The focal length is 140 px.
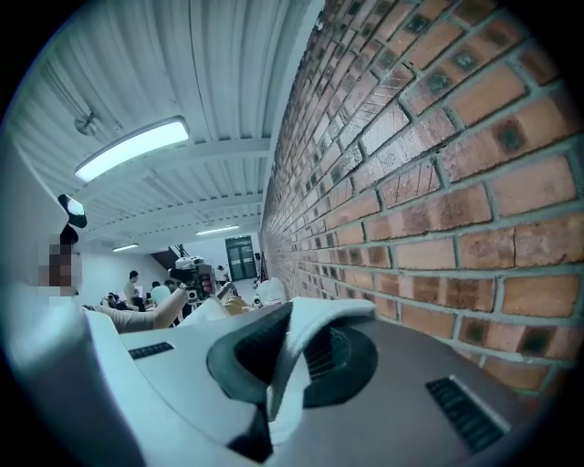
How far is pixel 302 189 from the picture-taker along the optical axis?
0.629m

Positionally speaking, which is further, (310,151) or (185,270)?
(310,151)

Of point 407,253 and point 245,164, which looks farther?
point 245,164

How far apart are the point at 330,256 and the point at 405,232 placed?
0.295m

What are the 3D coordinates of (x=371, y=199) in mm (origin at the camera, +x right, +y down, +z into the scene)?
(165, -79, 272)

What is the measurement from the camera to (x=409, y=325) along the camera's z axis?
20.1cm

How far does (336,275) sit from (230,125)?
5.098ft

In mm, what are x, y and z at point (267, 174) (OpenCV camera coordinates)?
(-317, -707, 1506)

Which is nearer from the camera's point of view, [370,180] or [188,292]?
[370,180]

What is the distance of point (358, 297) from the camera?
0.359 m

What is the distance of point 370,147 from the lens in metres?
0.241

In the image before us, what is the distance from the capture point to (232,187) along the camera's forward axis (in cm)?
225.3

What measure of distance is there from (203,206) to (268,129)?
6.676 ft

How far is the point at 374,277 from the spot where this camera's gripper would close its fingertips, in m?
0.274

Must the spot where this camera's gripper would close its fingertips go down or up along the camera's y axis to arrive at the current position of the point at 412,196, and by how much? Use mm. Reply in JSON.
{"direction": "up", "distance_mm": 118}

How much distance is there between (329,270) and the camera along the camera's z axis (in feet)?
1.647

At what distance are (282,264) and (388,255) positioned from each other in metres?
1.306

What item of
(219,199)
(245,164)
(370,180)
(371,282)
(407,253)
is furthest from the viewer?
(219,199)

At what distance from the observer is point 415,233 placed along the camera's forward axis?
189 mm

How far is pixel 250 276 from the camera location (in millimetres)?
5353

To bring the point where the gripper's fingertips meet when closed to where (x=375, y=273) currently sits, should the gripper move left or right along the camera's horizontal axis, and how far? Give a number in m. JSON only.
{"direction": "right", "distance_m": 0.194}

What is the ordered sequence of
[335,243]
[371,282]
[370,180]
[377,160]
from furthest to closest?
[335,243] → [371,282] → [370,180] → [377,160]

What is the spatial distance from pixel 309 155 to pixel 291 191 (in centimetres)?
30.1

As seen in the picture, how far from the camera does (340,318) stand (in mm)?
80

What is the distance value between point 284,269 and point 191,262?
111.9 cm

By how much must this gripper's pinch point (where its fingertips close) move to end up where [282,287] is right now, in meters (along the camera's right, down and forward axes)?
(-0.133, 0.514, 1.346)

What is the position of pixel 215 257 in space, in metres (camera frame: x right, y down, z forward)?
(-3.176, 0.875, 5.059)
